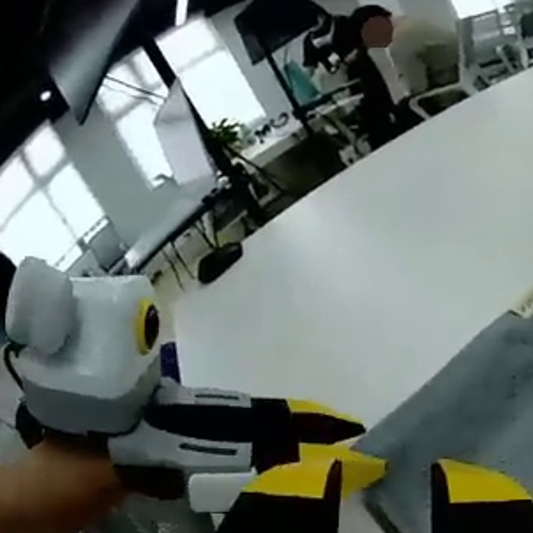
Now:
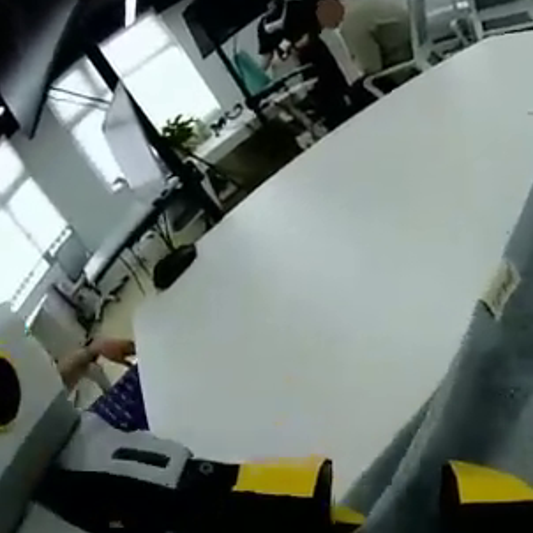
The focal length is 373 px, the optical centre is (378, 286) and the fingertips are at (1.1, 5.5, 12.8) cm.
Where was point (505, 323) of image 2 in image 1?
[531, 331]
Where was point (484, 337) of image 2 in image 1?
[509, 340]
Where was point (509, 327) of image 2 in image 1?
out of view
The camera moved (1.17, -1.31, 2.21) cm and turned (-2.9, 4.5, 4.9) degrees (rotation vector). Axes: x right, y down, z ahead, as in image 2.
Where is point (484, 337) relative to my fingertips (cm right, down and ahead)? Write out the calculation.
Match in image 1: (509, 340)
Lens distortion: small
Corrected for the turn = (509, 340) rotated by (2.9, -4.5, -4.9) degrees = (480, 310)
Shift in y = 310 - 337 = -27 px
Pixels from centre = 310 - 286 = 24 px
Depth = (focal length × move down - pixels from centre × move ahead) / shift = (373 × (-1.31) - 24 × 2.21) / (-27) = (-488.63 - 53.04) / (-27) = -541.67 / (-27) = 20.1 cm
Right of the camera ≈ 5.9 cm
Down from the camera ≈ 2.9 cm
Offset = (right, down, depth) - fingertips = (5.9, 2.9, 20.1) - (1.1, 5.5, 12.8) = (4.8, -2.6, 7.3) cm
Between the fingers? no
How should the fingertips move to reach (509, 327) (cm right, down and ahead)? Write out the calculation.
Match in image 1: out of view, so can't triangulate
Estimated depth ≈ 19.7 cm
Right of the camera ≈ 7.2 cm
Down from the camera ≈ 2.3 cm
Offset = (right, down, depth) - fingertips = (7.2, 2.3, 19.7) - (1.1, 5.5, 12.8) = (6.1, -3.2, 6.9) cm
Between the fingers? no
